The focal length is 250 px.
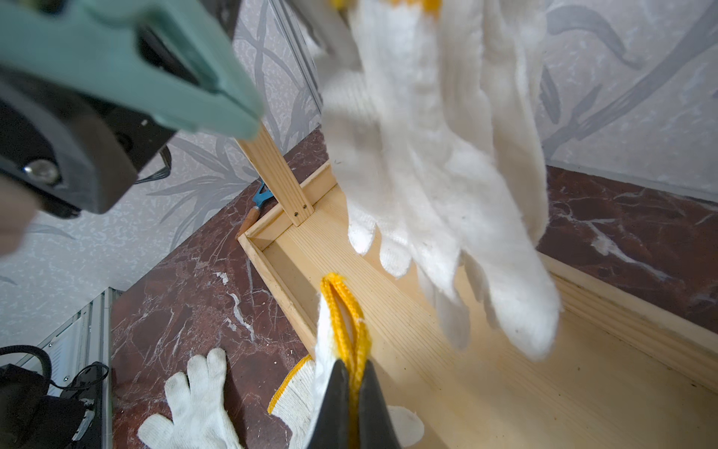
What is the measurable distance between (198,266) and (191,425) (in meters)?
0.30

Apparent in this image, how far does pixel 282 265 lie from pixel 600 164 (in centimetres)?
51.1

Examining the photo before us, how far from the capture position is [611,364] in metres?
0.23

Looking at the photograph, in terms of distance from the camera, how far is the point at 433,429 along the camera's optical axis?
9.58 inches

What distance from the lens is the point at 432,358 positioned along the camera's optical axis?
28.0 centimetres

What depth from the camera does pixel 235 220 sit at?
59.7 cm

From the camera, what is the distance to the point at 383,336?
0.31 meters

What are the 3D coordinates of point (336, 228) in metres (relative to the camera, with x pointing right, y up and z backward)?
(-0.026, -0.005, -0.453)

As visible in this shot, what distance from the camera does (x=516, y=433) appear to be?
22.2 centimetres

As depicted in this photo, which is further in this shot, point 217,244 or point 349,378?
point 217,244

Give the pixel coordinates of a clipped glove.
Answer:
(447, 195)

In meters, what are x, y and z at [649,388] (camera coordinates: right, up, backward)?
(0.250, -0.126, -0.210)

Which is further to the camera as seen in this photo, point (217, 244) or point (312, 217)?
point (217, 244)

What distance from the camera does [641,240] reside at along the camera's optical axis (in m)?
0.28

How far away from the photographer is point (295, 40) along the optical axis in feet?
2.15

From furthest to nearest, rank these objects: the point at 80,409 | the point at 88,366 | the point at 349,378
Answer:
the point at 88,366
the point at 80,409
the point at 349,378

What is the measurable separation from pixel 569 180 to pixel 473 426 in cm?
32.6

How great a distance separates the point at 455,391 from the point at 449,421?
2.6 cm
